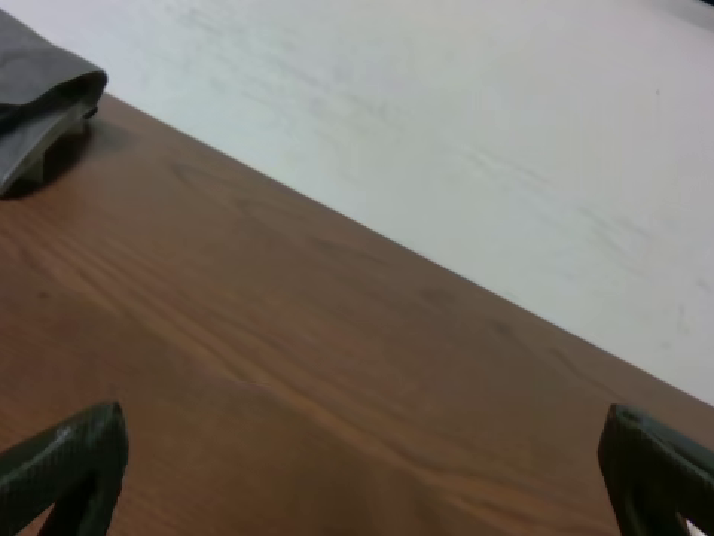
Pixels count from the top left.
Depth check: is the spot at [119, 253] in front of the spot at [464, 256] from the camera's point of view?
yes

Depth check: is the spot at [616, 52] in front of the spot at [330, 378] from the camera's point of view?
no

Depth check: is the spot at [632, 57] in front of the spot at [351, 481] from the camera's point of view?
no

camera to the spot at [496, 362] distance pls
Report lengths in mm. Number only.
484

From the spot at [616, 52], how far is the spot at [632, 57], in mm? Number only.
17

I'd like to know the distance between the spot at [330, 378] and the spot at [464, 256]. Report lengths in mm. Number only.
303

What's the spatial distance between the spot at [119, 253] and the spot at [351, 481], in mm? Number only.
258

